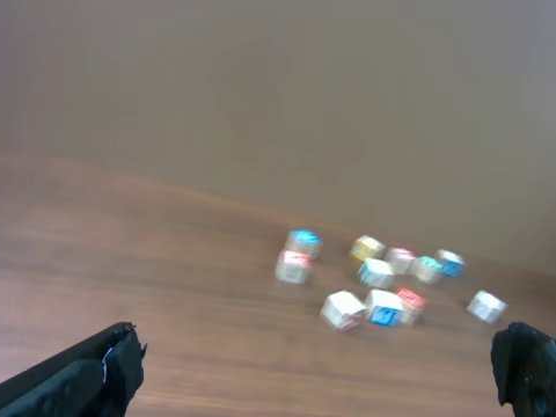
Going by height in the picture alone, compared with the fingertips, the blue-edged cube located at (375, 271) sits higher.
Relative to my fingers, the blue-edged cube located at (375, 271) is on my right.
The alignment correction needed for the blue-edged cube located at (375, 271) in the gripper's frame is 3 in right and 9 in down.
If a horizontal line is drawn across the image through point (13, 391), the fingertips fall above it.
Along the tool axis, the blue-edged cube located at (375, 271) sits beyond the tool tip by 14 in.
